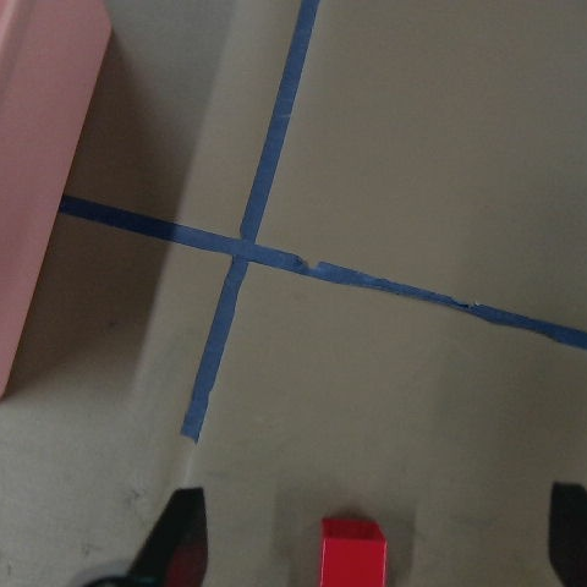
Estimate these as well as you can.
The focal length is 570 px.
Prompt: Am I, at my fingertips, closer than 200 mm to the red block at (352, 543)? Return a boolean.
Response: True

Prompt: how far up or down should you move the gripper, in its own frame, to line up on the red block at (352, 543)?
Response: Down by 72 mm

